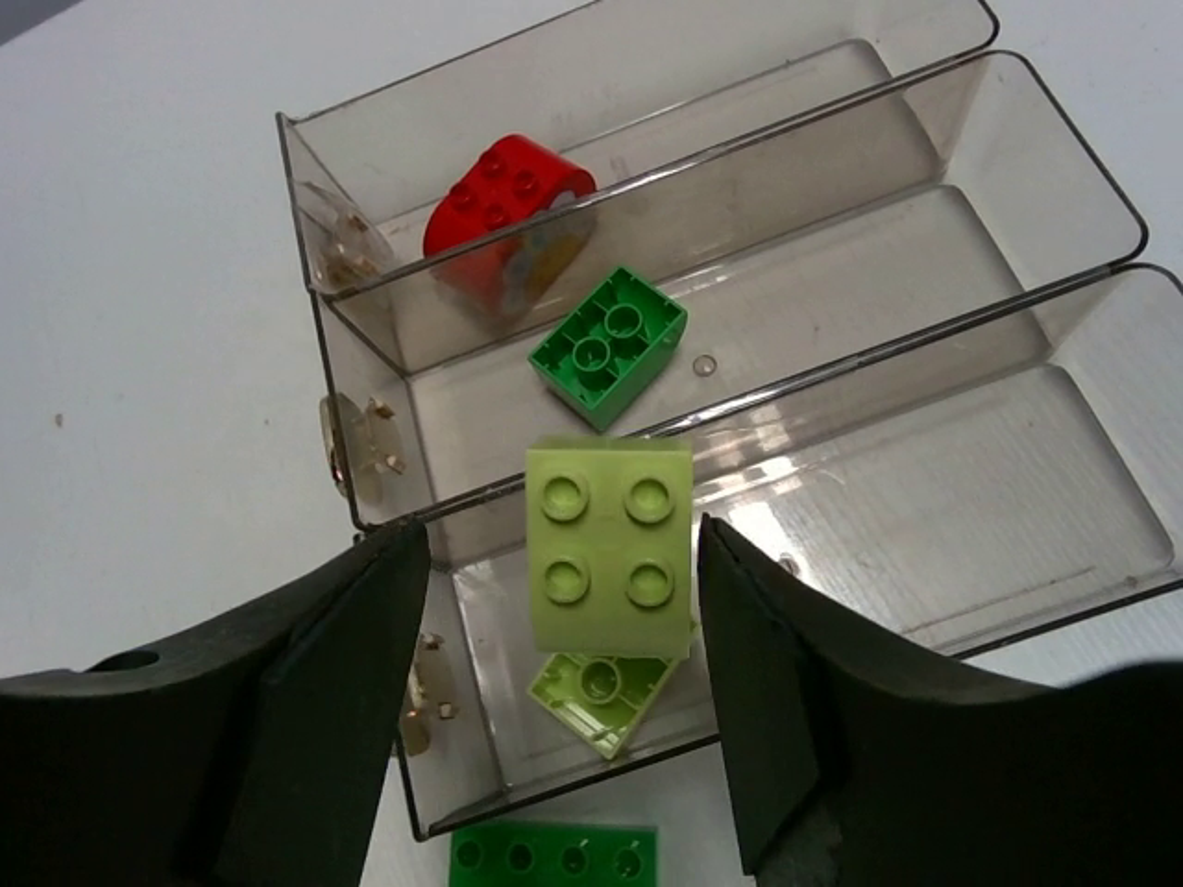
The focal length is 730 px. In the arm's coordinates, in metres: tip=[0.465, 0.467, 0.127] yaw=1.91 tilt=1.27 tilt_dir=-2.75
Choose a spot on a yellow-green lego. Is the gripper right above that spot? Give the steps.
Yellow-green lego: pixel (610, 547)
Where the gripper would land: (561, 534)
Offset right in the picture ~ 0.011 m
Offset up in the picture ~ -0.004 m
Picture right, in the arm's axes = (cos(yaw), sin(yaw)) = (cos(1.91), sin(1.91)) = (-0.333, 0.943)
Picture up, in the arm's axes = (-sin(yaw), cos(yaw)) = (-0.943, -0.333)
Move = offset right * picture right + offset up * picture up = 0.011 * (-0.333, 0.943) + (-0.004) * (-0.943, -0.333) = (0.000, 0.012) m
Goal = tip + move = (0.465, 0.467) + (0.000, 0.012) = (0.465, 0.479) m
Length of the move = sqrt(0.000**2 + 0.012**2) = 0.012 m
Lined up (within 0.02 m)? 0.012 < 0.02, so yes
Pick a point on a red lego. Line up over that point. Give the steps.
Red lego: pixel (505, 213)
Where the gripper would land: (561, 534)
Offset right in the picture ~ -0.033 m
Offset up in the picture ~ 0.127 m
Picture right, in the arm's axes = (cos(yaw), sin(yaw)) = (cos(1.91), sin(1.91)) = (-0.333, 0.943)
Picture up, in the arm's axes = (-sin(yaw), cos(yaw)) = (-0.943, -0.333)
Move = offset right * picture right + offset up * picture up = -0.033 * (-0.333, 0.943) + 0.127 * (-0.943, -0.333) = (-0.109, -0.073) m
Goal = tip + move = (0.465, 0.467) + (-0.109, -0.073) = (0.356, 0.394) m
Length of the move = sqrt((-0.109)**2 + (-0.073)**2) = 0.131 m
Lined up to begin with (within 0.02 m)? 0.131 >= 0.02, so no
